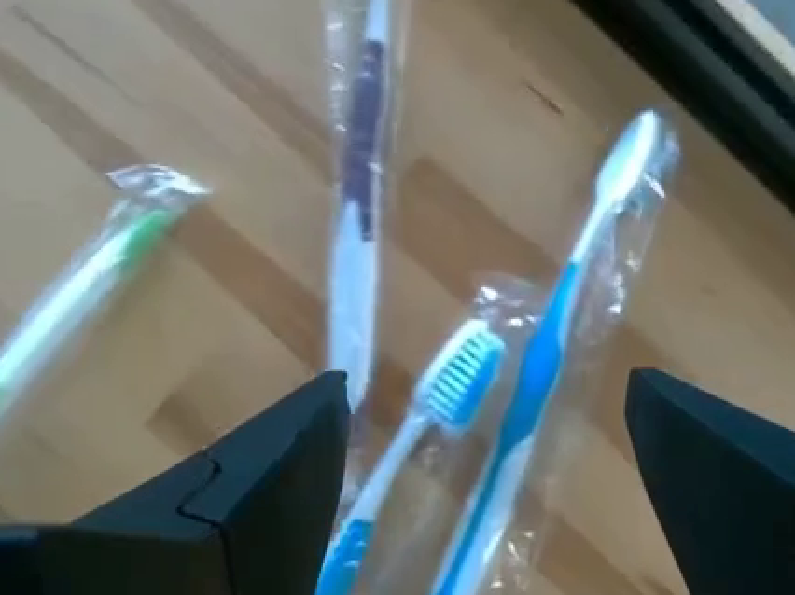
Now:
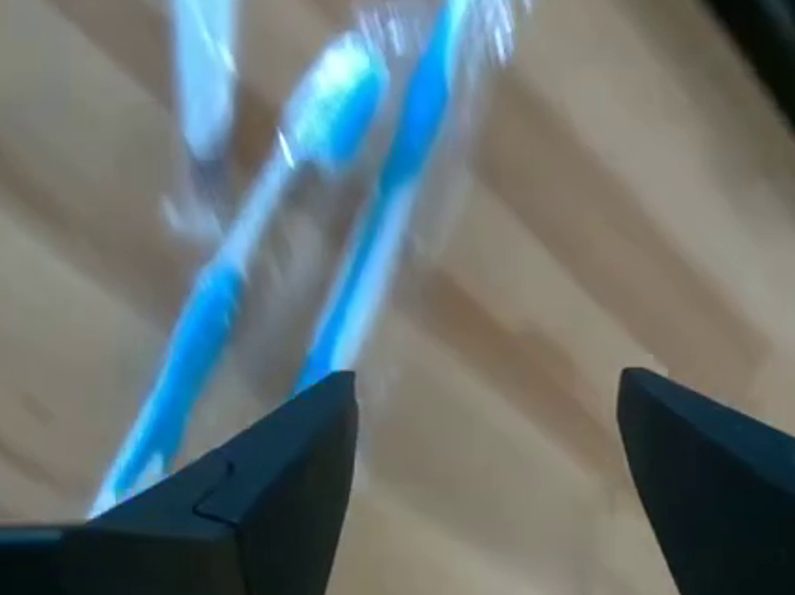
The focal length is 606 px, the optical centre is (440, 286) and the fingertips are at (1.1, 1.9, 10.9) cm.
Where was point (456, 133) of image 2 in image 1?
[569, 382]
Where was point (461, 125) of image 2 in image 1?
[574, 375]
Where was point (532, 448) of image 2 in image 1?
out of view
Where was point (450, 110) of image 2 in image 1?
[564, 364]
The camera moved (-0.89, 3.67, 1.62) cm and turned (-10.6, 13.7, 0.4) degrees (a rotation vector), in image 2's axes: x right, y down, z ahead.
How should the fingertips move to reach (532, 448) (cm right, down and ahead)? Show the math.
In image 1: out of view, so can't triangulate
Depth: about 17.9 cm
Right of the camera = (x - centre x) * depth / focal length = (532 - 440) * 17.9 / 606 = 2.7 cm
Down from the camera = (y - centre y) * depth / focal length = (448 - 286) * 17.9 / 606 = 4.8 cm
From the fingertips = (right, down, depth) - fingertips = (2.7, 4.8, 17.9) - (1.1, 1.9, 10.9) = (1.6, 2.9, 7.0) cm
Would the fingertips close on that exact spot? no
